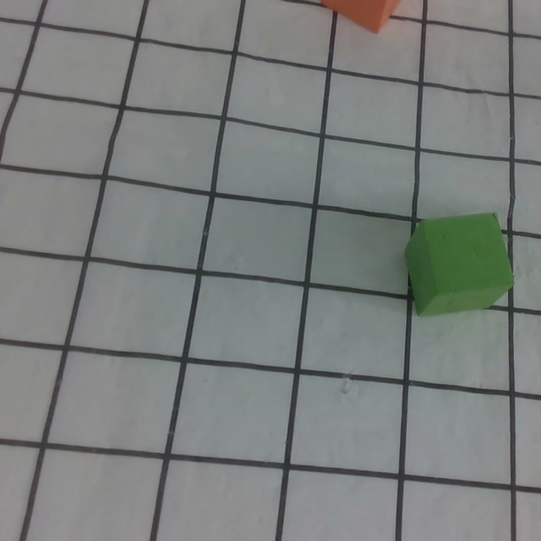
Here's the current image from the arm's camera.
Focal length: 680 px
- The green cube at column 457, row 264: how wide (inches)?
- 1.8 in
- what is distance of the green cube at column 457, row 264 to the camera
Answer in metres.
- 0.281 m
